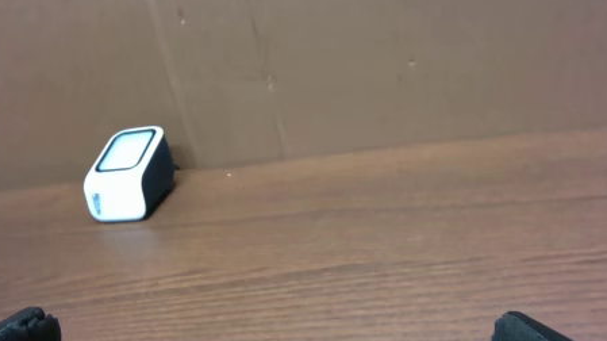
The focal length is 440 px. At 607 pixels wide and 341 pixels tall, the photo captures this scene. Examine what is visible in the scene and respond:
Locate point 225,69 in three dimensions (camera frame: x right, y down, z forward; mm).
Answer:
(-112, -143, 618)

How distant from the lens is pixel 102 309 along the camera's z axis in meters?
0.414

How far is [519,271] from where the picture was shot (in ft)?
1.181

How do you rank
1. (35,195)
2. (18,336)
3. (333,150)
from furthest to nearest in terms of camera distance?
(35,195) > (333,150) > (18,336)

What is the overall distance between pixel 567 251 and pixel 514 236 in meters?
0.043

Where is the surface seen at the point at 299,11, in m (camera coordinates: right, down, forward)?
(-0.006, -0.205, 0.566)

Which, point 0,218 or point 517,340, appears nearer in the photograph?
point 517,340

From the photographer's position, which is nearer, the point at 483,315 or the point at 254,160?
the point at 483,315

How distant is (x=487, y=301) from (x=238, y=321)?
0.652 ft

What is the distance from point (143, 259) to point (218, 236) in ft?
0.283

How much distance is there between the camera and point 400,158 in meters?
0.584

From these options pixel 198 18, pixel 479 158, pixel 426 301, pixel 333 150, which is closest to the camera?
pixel 426 301

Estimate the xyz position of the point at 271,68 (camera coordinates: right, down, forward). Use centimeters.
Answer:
(-4.5, -14.1, 60.6)

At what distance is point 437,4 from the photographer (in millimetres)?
534

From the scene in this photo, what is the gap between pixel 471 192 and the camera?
1.575 feet

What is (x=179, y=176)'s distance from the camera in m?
0.676

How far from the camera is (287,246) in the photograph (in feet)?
1.479

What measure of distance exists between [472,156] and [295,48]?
267 mm

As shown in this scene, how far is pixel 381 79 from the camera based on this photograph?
586mm

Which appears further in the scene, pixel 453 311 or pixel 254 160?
pixel 254 160

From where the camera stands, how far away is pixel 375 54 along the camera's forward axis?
573mm

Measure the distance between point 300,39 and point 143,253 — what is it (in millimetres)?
334

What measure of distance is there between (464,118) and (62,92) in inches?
24.01
